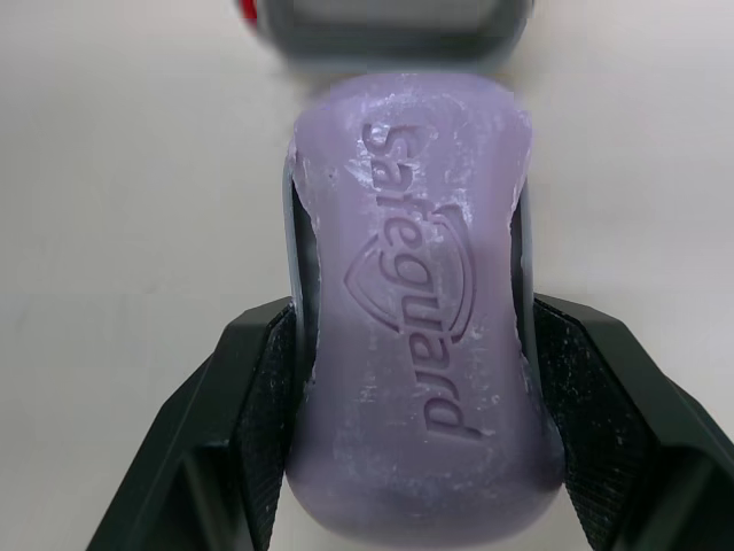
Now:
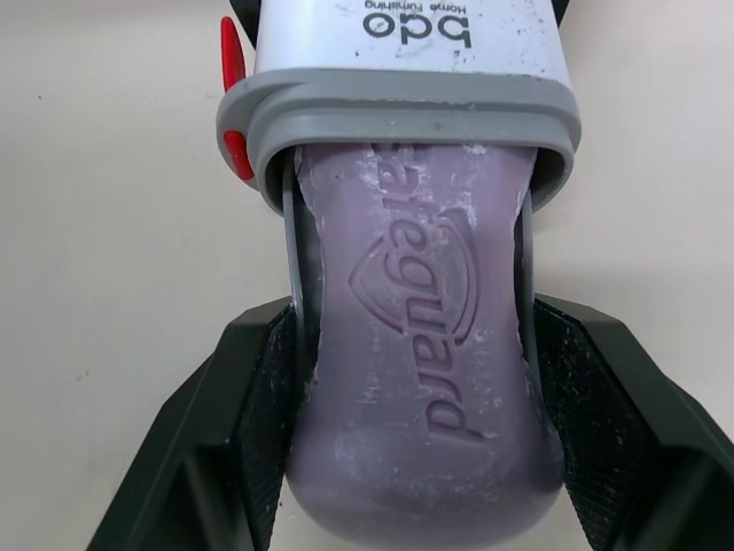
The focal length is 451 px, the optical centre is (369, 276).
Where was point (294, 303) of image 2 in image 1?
on the gripper
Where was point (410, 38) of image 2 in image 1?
out of view
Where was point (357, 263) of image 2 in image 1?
moved
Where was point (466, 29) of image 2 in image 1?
out of view
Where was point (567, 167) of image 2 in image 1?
moved
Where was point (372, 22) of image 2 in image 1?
out of view
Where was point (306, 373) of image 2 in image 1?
on the gripper
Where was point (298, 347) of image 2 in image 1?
on the gripper
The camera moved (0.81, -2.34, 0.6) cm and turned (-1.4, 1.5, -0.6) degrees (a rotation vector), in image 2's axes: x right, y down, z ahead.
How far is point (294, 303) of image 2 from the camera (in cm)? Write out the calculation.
Same point in image 1: it moves with the camera, so can't triangulate
Depth ≈ 9.0 cm
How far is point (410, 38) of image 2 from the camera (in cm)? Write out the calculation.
Same point in image 1: out of view, so can't triangulate
Depth ≈ 8.0 cm
